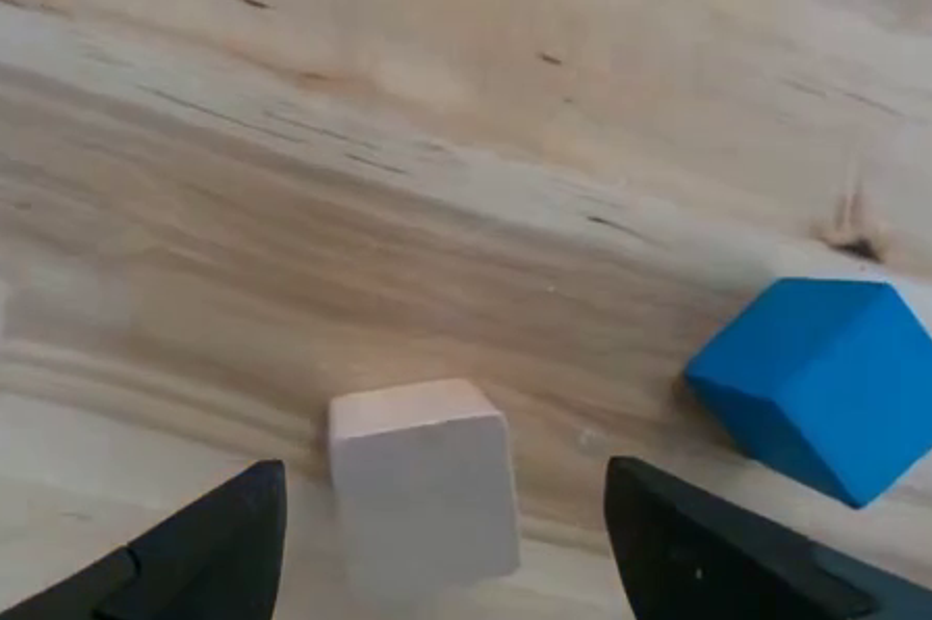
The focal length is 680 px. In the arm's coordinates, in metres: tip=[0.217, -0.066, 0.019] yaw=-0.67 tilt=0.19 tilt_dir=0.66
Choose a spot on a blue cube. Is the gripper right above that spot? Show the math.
Blue cube: at (837, 385)
Where the gripper would land: (449, 469)
Error right in the picture ≈ 0.069 m
Error up in the picture ≈ 0.015 m
Picture right, in the arm's axes = (cos(yaw), sin(yaw)) = (cos(-0.67), sin(-0.67)) = (0.784, -0.621)
Picture up, in the arm's axes = (-sin(yaw), cos(yaw)) = (0.621, 0.784)
Move = error right × picture right + error up × picture up = 0.069 × (0.784, -0.621) + 0.015 × (0.621, 0.784) = (0.063, -0.031) m
New position = tip + move = (0.217, -0.066) + (0.063, -0.031) = (0.280, -0.097) m
Length of the move = √(0.063² + (-0.031)²) = 0.070 m
Lined up (within 0.02 m)? 0.070 ≥ 0.02, so no
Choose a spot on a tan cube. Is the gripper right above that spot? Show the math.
Tan cube: at (421, 487)
Where the gripper would land: (449, 469)
Error right in the picture ≈ -0.005 m
Error up in the picture ≈ -0.004 m
Picture right, in the arm's axes = (cos(yaw), sin(yaw)) = (cos(-0.67), sin(-0.67)) = (0.784, -0.621)
Picture up, in the arm's axes = (-sin(yaw), cos(yaw)) = (0.621, 0.784)
Move = error right × picture right + error up × picture up = -0.005 × (0.784, -0.621) + (-0.004) × (0.621, 0.784) = (-0.006, 0.000) m
New position = tip + move = (0.217, -0.066) + (-0.006, 0.000) = (0.211, -0.066) m
Length of the move = √((-0.006)² + 0.000²) = 0.006 m
Lined up (within 0.02 m)? 0.006 < 0.02, so yes
